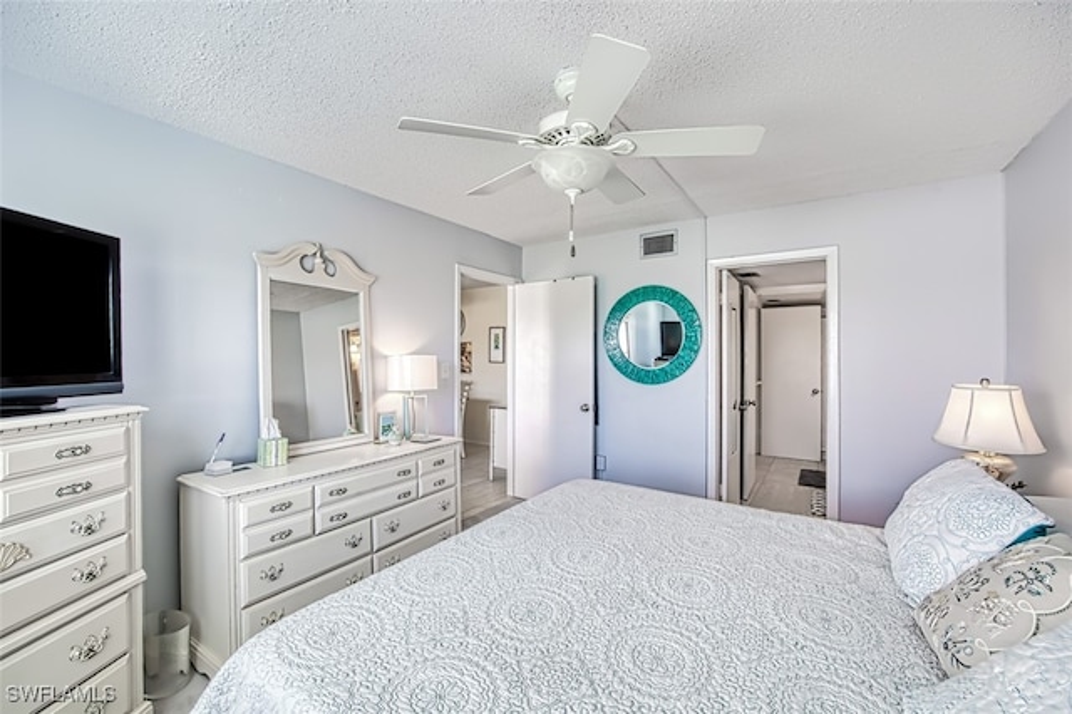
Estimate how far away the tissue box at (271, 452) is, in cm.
231.0
